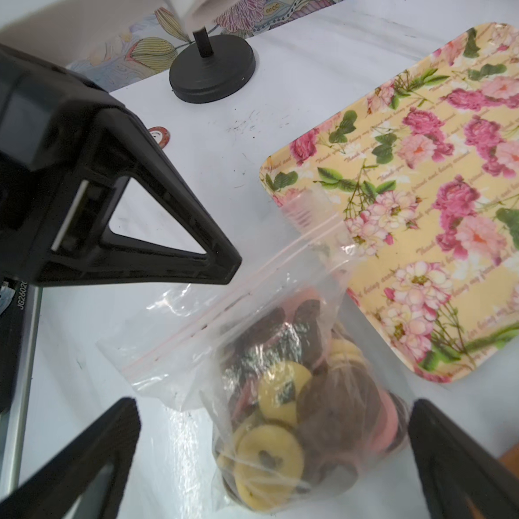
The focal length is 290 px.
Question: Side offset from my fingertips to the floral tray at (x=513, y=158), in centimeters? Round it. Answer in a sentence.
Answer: The lateral move that lines the hand up with the floral tray at (x=513, y=158) is 19 centimeters right.

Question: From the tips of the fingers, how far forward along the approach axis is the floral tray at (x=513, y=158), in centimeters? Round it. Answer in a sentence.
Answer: Counting only the direction the gripper points, the floral tray at (x=513, y=158) is ahead of the jaw tips by 18 centimeters.

